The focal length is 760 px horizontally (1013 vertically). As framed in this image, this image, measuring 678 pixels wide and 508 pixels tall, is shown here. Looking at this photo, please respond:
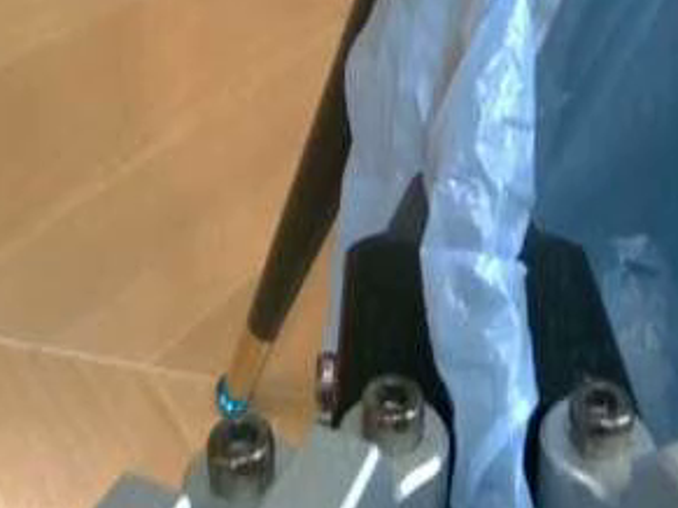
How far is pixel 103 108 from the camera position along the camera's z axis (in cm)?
76.2

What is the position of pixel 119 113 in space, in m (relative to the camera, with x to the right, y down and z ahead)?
(-0.215, -0.106, 0.765)

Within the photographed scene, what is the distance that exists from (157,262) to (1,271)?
5.14 inches

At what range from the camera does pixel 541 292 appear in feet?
0.36

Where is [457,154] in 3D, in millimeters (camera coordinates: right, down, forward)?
(17, -10, 102)

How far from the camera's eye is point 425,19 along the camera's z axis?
13.1 centimetres

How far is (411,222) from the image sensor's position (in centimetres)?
11.4

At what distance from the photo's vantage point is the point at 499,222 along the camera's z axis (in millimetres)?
102

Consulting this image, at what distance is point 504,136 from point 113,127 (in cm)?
70.4

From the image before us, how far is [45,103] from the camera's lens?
0.75 m

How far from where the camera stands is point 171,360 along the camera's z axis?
0.68 m

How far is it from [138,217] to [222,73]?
16.3 cm

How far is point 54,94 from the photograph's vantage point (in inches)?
29.68

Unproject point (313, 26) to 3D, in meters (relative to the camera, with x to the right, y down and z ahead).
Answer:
(-0.026, -0.198, 0.876)

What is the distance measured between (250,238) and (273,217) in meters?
0.03

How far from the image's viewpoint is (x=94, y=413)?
2.127 ft
